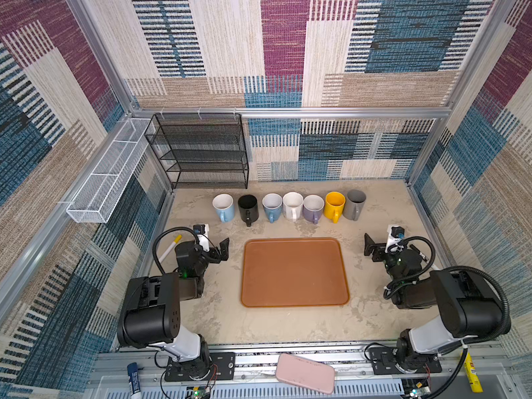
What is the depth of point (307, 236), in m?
1.04
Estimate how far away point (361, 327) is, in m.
0.82
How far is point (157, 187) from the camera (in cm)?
116.5
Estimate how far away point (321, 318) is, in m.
0.84
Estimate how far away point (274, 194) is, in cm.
104.9
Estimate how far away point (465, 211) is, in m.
0.92
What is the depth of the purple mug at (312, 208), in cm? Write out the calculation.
Endpoints: (311, 222), (314, 194)
Real size ≈ 11.8 cm
Size in pixels = √((314 − 311)² + (222 − 194)²) = 28 px
Focal length ≈ 250 px
Depth = focal length × real size / size in pixels = 250 × 11.8 / 28 = 105.4 cm
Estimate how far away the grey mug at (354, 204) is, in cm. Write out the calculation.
Endpoints: (349, 219), (358, 189)
Real size ≈ 13.4 cm
Size in pixels = √((358 − 349)² + (219 − 189)²) = 31 px
Depth = focal length × real size / size in pixels = 250 × 13.4 / 31 = 108.1 cm
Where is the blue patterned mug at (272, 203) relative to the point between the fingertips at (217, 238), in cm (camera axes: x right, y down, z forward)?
20.3, -13.4, 11.5
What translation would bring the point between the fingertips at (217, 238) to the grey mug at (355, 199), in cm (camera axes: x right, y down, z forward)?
54.1, -15.0, 6.8
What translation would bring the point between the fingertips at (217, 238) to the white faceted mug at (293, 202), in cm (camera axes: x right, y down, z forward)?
29.1, -13.8, 11.1
